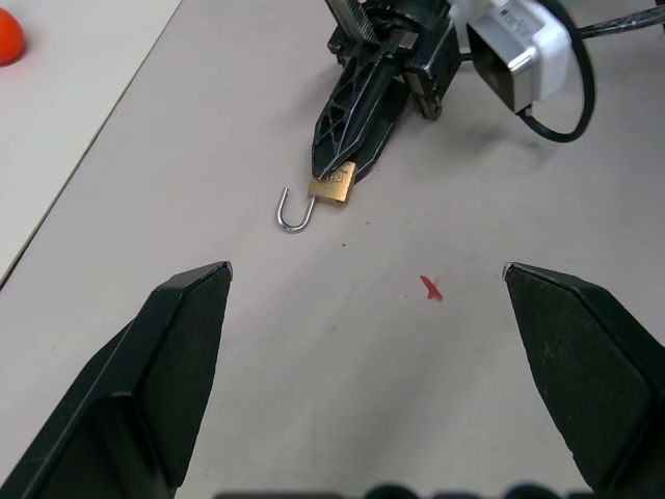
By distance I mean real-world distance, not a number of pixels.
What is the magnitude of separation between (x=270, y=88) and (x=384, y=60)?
8.6 cm

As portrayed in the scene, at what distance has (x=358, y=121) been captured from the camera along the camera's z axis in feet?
0.712

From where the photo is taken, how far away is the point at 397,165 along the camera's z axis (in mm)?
237

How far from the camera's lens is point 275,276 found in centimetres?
20.2

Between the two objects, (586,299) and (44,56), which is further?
(44,56)

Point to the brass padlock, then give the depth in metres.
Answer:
[333,187], 0.223 metres

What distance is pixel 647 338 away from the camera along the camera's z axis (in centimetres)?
6.7

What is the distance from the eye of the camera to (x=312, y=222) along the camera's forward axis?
21.8 centimetres

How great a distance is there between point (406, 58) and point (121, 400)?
0.686 ft

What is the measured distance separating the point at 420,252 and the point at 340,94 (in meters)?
0.096

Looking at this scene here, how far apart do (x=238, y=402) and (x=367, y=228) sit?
0.346 ft

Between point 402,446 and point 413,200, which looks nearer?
point 402,446

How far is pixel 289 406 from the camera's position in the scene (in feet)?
0.563

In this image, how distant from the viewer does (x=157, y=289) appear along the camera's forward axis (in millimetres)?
78

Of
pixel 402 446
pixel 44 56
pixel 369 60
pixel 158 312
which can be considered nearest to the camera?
pixel 158 312

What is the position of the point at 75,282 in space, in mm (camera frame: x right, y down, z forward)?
(-126, 15, 199)

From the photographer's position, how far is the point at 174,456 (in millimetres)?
69

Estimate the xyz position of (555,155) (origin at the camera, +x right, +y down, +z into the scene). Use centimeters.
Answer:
(13.0, -5.6, 23.7)
